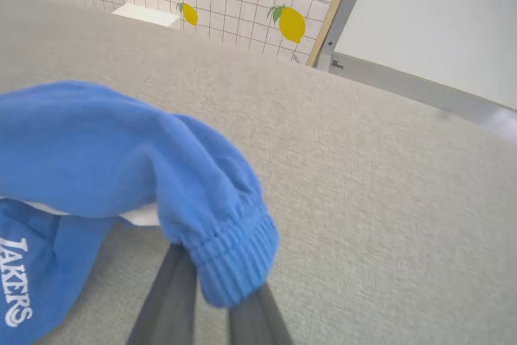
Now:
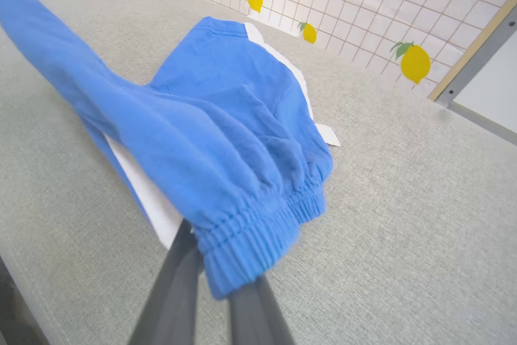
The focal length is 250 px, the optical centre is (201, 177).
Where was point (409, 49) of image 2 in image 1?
[283, 11]
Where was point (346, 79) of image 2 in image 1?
[212, 64]
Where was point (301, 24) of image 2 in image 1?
[179, 5]
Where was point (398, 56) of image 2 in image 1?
[275, 20]
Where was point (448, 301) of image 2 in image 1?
[338, 285]
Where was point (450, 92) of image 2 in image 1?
[329, 44]
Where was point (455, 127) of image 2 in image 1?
[323, 89]
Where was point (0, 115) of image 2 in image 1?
out of view
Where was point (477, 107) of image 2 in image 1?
[354, 51]
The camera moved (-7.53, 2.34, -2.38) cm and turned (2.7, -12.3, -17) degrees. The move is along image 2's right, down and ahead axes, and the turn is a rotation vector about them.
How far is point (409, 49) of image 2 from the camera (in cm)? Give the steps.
In image 1: (283, 11)
Lens distortion: too large to triangulate
Depth by eye ≈ 66.9 cm
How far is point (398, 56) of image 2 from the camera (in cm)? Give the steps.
In image 1: (275, 20)
Lens distortion: too large to triangulate
Depth by eye ≈ 69.5 cm
